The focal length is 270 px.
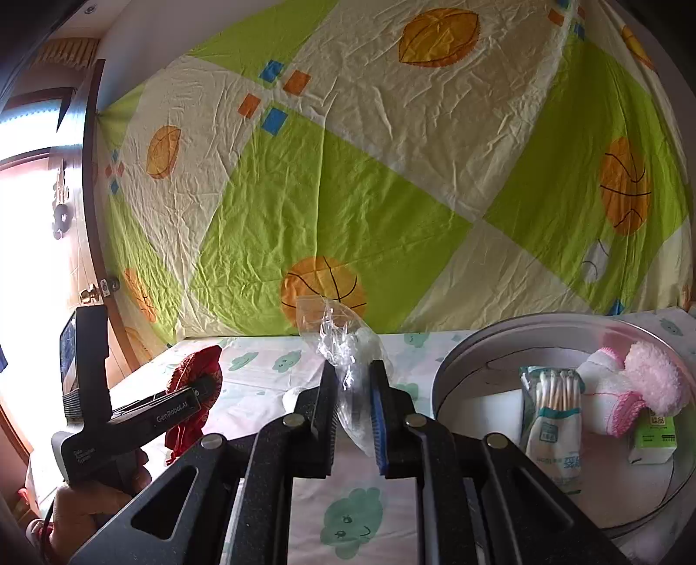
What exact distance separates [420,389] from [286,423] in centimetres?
24.9

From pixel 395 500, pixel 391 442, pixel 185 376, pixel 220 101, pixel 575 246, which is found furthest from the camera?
pixel 220 101

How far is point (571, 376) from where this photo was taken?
0.504 ft

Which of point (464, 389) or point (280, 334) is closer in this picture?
point (464, 389)

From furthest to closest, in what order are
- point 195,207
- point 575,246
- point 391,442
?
point 195,207 → point 575,246 → point 391,442

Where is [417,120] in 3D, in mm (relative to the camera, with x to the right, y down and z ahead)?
(87, -234, 285)

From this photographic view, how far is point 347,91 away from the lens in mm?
291

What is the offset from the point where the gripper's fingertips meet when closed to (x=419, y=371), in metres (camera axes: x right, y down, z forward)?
(0.088, 0.057, 0.200)

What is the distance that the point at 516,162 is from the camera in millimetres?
272

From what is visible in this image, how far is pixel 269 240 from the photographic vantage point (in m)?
0.41

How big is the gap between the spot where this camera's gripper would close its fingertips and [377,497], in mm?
129

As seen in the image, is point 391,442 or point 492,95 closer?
point 391,442

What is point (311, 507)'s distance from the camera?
16.7cm

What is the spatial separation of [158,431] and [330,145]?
0.37 metres

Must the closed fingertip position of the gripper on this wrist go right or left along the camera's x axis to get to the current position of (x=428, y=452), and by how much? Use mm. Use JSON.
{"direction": "right", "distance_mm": 20}

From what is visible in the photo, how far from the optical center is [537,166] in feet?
0.88

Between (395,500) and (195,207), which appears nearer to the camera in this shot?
(395,500)

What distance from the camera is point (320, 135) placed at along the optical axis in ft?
1.06

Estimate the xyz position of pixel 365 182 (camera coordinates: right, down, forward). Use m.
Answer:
(0.019, -0.157, 0.335)

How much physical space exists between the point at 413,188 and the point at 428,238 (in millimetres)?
72

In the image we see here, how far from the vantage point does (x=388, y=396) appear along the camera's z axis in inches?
3.55

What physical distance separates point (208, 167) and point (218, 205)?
0.252ft

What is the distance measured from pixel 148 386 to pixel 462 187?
63.4 centimetres

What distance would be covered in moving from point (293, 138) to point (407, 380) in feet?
1.22

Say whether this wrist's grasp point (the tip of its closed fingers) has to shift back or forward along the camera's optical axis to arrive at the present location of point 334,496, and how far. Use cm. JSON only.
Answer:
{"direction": "forward", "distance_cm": 4.7}

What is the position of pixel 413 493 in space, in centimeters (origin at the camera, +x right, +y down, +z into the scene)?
(4.9, 15.3, 16.5)

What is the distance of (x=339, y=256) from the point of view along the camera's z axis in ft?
1.27
